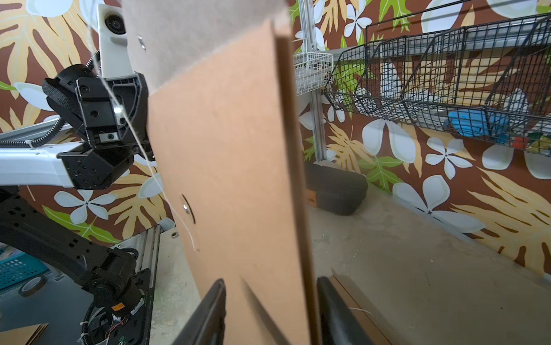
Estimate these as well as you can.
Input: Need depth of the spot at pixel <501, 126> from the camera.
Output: The depth is 29.0 cm.
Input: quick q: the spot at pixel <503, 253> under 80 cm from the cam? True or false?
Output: true
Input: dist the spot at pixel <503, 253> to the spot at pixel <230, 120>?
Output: About 66.4 cm apart.
